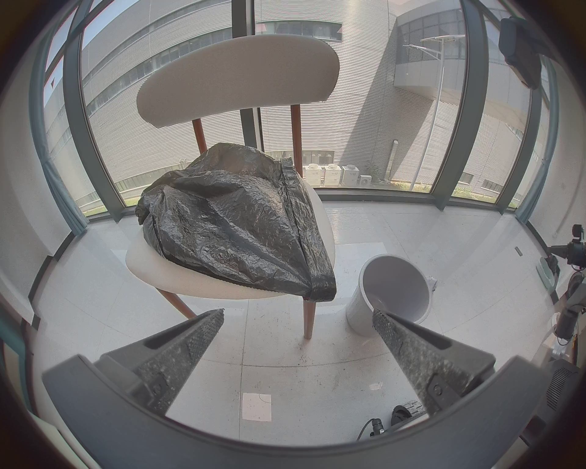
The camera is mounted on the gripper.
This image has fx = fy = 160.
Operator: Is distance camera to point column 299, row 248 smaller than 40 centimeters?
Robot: Yes
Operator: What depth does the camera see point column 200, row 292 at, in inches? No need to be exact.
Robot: Its depth is about 7 inches.
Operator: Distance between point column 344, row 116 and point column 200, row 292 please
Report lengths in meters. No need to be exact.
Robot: My estimate is 1.06 meters.
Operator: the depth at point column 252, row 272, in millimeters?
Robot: Close to 162 millimeters.
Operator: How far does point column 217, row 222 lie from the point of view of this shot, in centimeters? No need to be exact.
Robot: Roughly 22 centimeters from the viewpoint.
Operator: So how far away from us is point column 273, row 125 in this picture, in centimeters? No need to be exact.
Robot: Its depth is about 81 centimeters.
